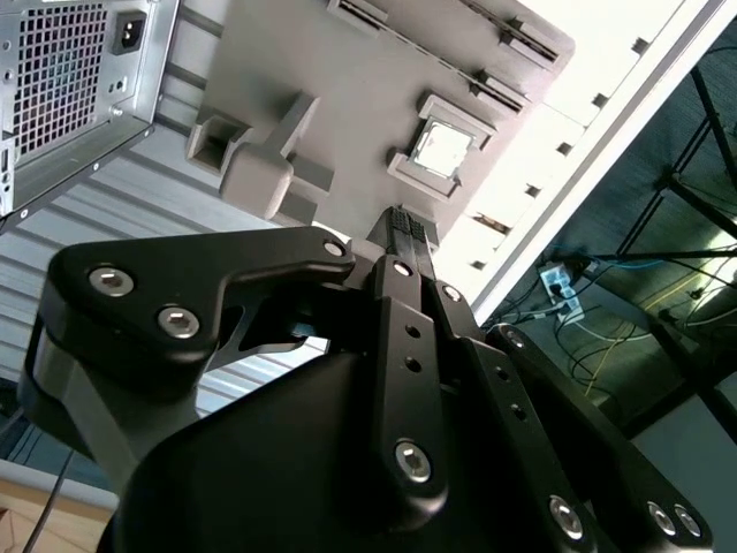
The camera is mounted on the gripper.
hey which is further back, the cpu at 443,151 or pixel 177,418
the cpu at 443,151

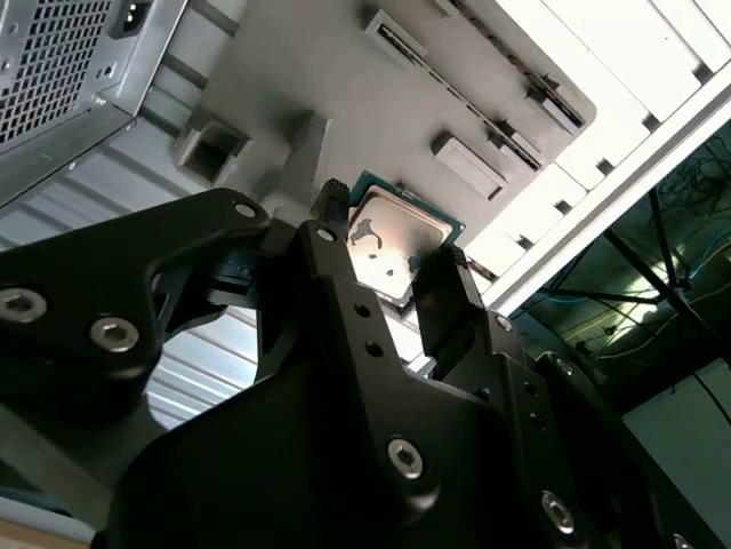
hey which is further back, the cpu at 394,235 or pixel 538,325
pixel 538,325

